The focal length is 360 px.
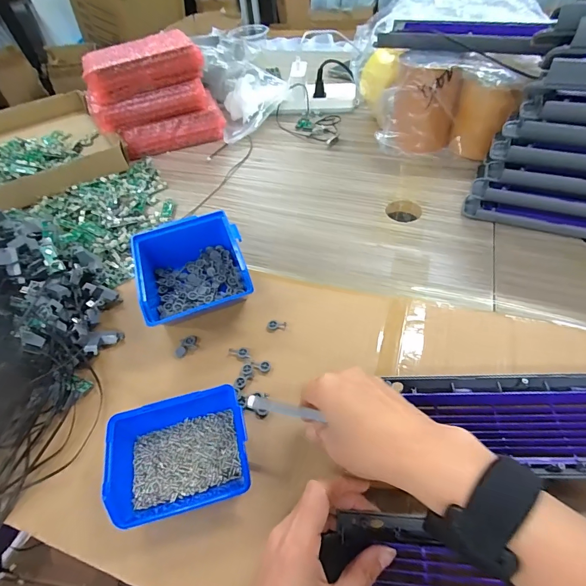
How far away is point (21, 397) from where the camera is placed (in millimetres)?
335

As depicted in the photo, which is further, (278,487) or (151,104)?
(151,104)

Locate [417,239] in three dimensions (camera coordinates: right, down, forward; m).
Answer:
(0.170, -0.072, 0.496)

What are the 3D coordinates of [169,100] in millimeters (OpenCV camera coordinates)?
(-228, -356, 675)

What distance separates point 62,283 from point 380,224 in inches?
16.46

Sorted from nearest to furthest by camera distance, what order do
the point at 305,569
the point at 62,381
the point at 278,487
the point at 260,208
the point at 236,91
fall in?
the point at 305,569 < the point at 278,487 < the point at 62,381 < the point at 260,208 < the point at 236,91

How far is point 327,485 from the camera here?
246 millimetres

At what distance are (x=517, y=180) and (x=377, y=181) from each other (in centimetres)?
21.1

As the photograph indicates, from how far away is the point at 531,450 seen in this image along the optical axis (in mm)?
299

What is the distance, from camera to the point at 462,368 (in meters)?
0.361

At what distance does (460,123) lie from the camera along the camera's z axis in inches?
23.68

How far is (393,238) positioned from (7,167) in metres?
0.668

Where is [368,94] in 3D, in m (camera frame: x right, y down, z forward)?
(0.144, -0.377, 0.693)

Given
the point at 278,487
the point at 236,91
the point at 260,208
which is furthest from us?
the point at 236,91

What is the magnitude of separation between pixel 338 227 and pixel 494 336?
25.3 centimetres

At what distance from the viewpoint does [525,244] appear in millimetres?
478

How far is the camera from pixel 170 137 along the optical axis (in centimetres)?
70.4

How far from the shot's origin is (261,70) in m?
0.769

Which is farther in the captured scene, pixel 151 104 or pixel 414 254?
pixel 151 104

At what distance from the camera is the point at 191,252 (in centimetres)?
48.0

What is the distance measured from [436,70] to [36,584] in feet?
3.136

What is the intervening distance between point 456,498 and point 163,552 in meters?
0.238

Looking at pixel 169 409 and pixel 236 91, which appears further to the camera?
pixel 236 91
